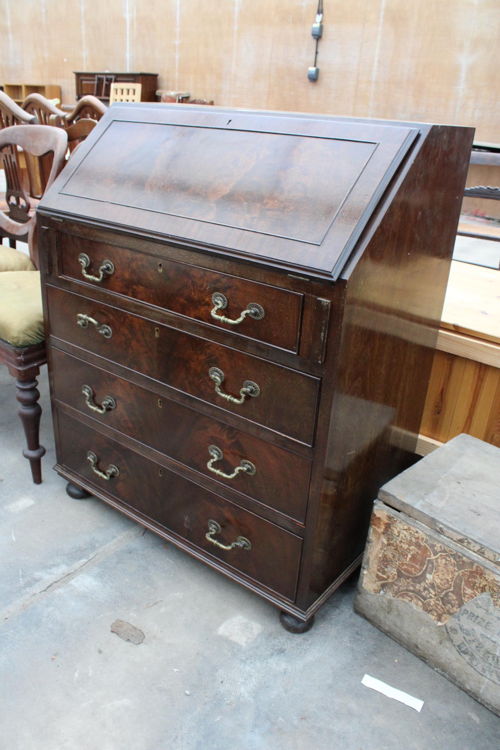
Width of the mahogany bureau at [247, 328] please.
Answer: About 2.8 ft.
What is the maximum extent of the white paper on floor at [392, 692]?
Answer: About 0.5 ft.
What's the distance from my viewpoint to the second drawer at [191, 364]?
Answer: About 5.7 ft.
